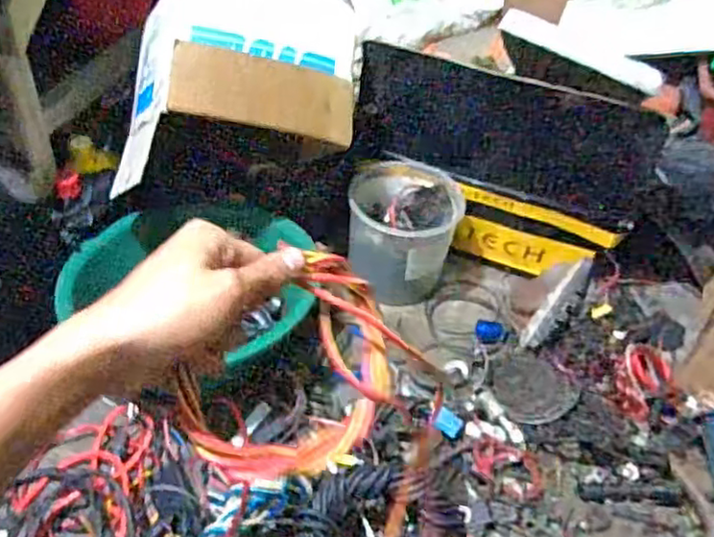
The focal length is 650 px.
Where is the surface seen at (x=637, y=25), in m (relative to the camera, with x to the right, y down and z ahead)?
(0.415, -0.374, 1.072)

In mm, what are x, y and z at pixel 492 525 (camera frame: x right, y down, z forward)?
(146, 292, 824)

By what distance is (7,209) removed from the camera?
0.778 meters

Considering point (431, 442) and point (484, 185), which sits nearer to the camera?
point (431, 442)

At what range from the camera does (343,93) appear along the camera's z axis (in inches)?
34.71

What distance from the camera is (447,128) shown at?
1.051 meters

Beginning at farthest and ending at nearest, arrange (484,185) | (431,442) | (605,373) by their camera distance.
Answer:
(484,185)
(605,373)
(431,442)

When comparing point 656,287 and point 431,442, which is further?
point 656,287

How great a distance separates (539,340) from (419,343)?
0.166 m

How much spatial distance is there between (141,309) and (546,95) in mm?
856

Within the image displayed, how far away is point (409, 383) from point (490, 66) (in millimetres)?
493

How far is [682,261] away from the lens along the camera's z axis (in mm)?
1095

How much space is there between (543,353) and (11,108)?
0.805m

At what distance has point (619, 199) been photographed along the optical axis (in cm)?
108.1

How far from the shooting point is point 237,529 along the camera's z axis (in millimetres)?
709

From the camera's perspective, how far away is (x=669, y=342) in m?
1.072

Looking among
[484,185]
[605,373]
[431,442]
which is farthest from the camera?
[484,185]

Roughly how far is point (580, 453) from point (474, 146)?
0.456 meters

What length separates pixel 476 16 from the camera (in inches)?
45.14

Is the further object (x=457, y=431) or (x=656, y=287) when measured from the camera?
(x=656, y=287)

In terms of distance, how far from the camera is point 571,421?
935 mm

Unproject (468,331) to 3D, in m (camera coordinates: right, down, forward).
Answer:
(0.156, 0.090, 1.036)

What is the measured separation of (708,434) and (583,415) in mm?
134
